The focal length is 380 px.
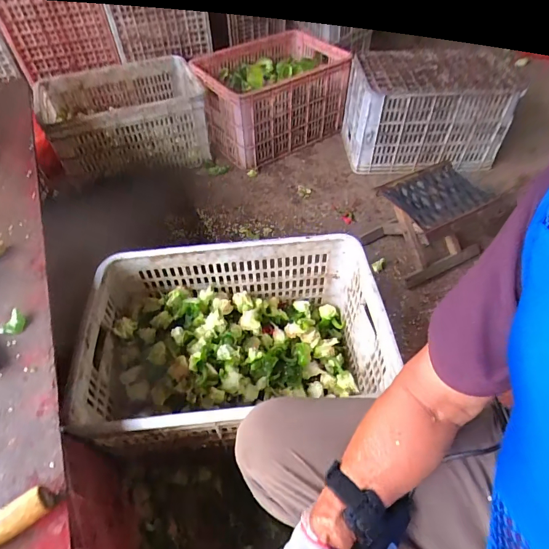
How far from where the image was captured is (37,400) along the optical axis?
1.687ft

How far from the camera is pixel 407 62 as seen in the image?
129.7 cm

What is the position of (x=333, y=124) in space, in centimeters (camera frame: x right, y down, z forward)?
(22.2, -56.8, 142.3)

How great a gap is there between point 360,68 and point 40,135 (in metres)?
1.058

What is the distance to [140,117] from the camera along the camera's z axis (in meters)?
1.179

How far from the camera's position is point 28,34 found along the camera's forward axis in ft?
4.413

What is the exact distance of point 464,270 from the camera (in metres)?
1.125

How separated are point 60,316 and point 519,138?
65.25 inches

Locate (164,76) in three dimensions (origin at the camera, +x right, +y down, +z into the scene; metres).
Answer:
(-0.414, -0.745, 1.419)

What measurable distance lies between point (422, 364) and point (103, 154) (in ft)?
4.085

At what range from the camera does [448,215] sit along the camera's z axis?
37.64 inches

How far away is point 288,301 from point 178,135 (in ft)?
2.528

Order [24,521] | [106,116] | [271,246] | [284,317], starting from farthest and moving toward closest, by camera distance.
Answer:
[106,116], [284,317], [271,246], [24,521]

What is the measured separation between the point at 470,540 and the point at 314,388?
1.463 ft

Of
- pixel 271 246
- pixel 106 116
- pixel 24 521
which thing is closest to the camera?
pixel 24 521

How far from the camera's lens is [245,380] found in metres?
0.750

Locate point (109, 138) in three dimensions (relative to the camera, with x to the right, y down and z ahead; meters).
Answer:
(-0.541, -0.446, 1.237)

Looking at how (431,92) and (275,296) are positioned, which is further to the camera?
(431,92)

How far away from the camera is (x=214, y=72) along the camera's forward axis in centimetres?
141.8

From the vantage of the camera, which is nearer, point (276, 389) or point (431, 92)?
point (276, 389)

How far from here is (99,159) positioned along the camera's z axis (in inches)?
50.42

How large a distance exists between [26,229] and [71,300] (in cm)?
57.0
